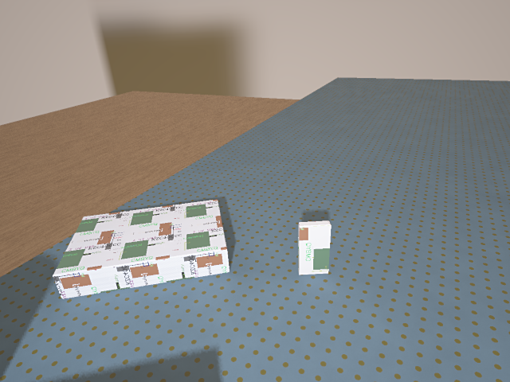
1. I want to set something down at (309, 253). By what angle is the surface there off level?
90 degrees
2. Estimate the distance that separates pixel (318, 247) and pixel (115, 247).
21.8 cm
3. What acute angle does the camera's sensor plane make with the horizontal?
63 degrees
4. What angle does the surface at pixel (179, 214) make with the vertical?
90 degrees
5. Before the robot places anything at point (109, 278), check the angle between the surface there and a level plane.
90 degrees
